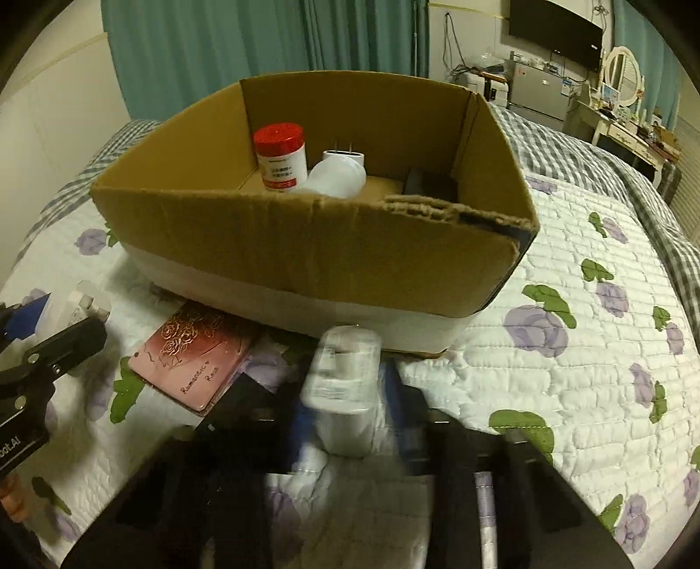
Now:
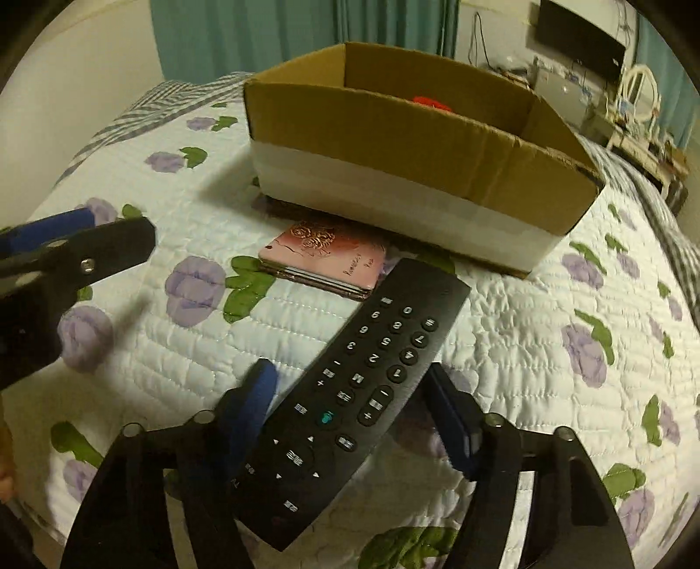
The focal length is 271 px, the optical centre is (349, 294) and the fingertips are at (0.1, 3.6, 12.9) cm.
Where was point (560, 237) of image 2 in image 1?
[466, 316]
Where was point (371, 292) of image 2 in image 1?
[206, 412]
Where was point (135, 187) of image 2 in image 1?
[66, 274]
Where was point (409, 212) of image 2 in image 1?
[259, 307]
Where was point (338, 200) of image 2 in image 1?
[202, 295]
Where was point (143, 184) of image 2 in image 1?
[72, 270]
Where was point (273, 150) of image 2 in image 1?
[136, 250]
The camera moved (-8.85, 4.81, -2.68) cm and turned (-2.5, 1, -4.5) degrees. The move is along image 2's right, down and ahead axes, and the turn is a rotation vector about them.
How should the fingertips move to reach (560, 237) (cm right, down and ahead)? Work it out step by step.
Same point in image 1: (466, 316)
Lens distortion: too large to triangulate
Estimated depth ~ 13.1 cm
Right of the camera ~ 13.4 cm
Down from the camera ~ -3.7 cm
From the fingertips = (right, down, depth) - fingertips = (13.4, -3.7, 13.1) - (0.1, 3.6, 12.9) = (13.3, -7.3, 0.2) cm
Between the fingers? no
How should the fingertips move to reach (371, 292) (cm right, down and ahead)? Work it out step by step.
Same point in image 1: (206, 412)
Lens distortion: too large to triangulate
Estimated depth ~ 13.7 cm
Right of the camera = (x - centre x) * depth / focal length = (371 - 349) * 13.7 / 271 = 1.1 cm
Down from the camera = (y - centre y) * depth / focal length = (292 - 294) * 13.7 / 271 = -0.1 cm
From the fingertips = (right, down, depth) - fingertips = (1.1, -0.1, 13.7) - (0.1, 3.6, 12.9) = (1.0, -3.7, 0.8) cm
Between the fingers? no
